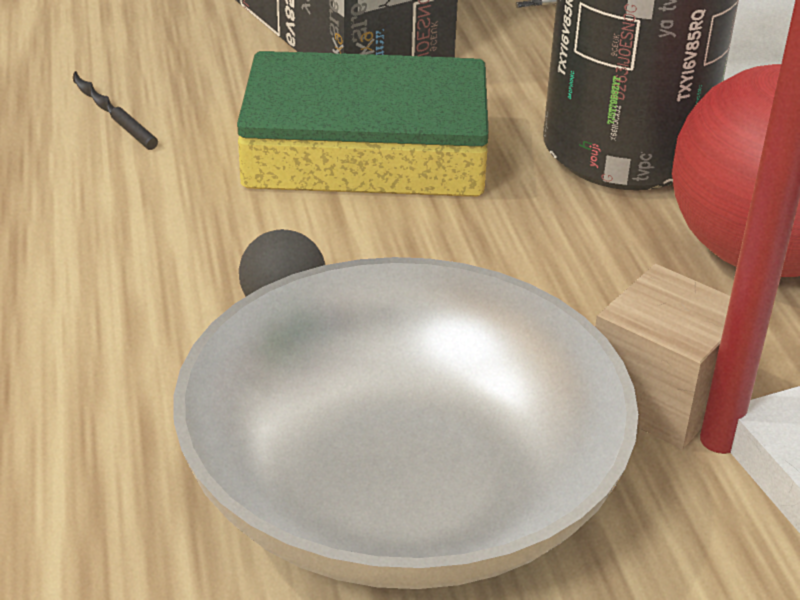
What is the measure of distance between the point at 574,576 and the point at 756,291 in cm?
8.8

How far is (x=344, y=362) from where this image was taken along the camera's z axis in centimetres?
39.7

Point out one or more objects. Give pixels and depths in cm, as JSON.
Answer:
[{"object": "sponge", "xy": [364, 124], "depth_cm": 47.3}]

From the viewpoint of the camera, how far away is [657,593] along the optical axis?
342 millimetres

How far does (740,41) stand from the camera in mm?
587

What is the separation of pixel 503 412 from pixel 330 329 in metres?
0.057

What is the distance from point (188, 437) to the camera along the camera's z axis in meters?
0.337

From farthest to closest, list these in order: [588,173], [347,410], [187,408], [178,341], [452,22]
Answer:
[452,22]
[588,173]
[178,341]
[347,410]
[187,408]

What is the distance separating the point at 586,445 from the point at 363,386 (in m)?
0.071

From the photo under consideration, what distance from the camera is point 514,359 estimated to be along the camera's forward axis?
0.393 m

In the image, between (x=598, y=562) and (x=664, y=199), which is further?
(x=664, y=199)

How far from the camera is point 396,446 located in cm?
37.7

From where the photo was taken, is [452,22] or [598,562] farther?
[452,22]

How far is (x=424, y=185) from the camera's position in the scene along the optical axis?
484mm

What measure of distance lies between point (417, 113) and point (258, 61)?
0.071m

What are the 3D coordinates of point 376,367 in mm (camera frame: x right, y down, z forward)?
(-7, 20, 399)

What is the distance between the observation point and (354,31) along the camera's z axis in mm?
535

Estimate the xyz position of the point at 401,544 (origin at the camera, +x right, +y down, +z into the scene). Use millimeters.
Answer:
(0, 64, 348)
